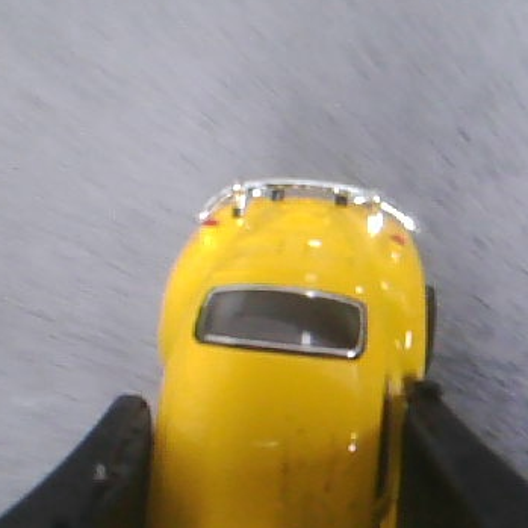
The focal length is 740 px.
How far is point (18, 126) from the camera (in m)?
0.298
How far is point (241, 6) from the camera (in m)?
0.273
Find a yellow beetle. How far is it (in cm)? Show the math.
Location: (295, 327)
Edge pixels: (157, 418), (400, 441)
Span in the image = sqrt((400 - 157)^2 + (441 - 418)^2) = 244 px
Real span: about 3.5 cm
Distance from the camera = focal length * real span / span in the image = 740 * 3.5 / 244 = 10.6 cm
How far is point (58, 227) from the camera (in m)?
0.283
